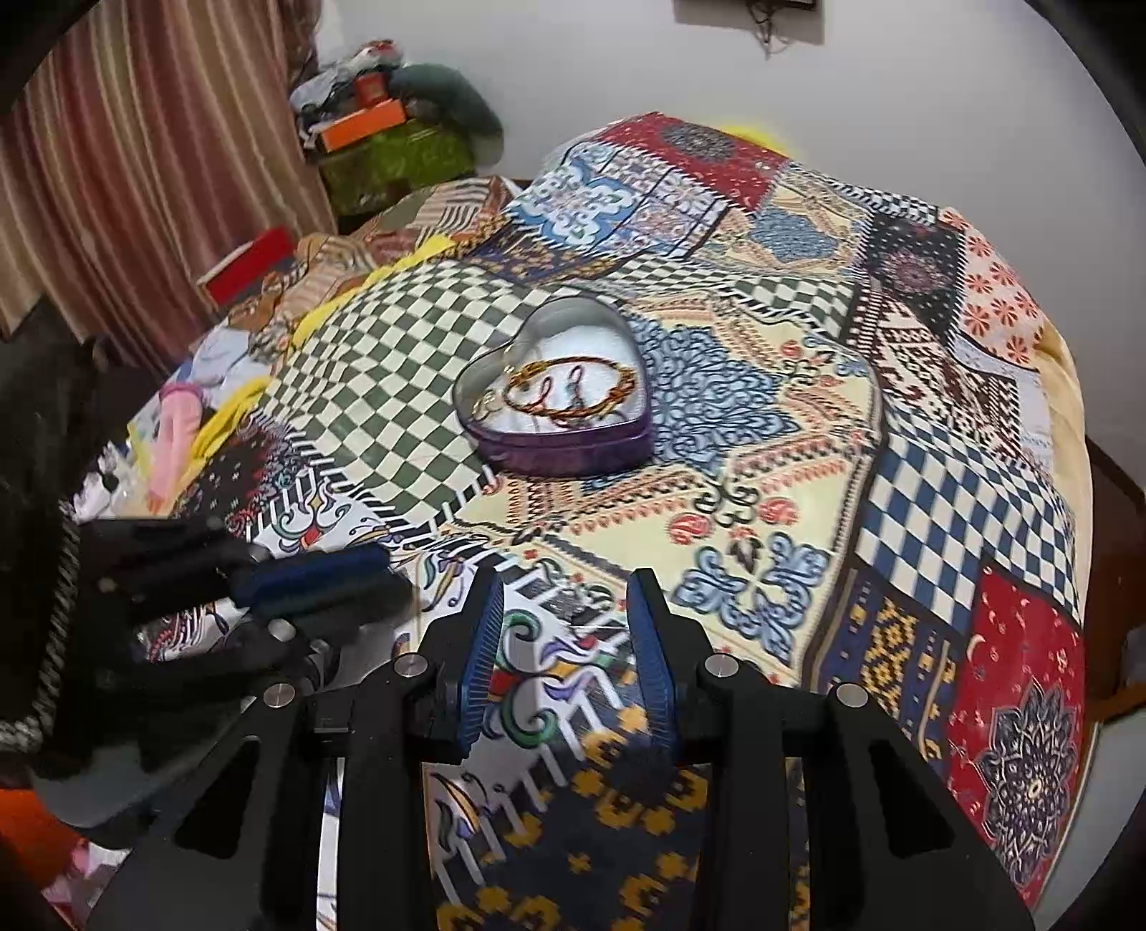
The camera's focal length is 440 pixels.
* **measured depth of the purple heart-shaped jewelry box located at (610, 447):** 0.194 m
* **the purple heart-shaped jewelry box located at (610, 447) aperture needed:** 0.095 m
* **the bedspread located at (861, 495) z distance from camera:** 0.160 m
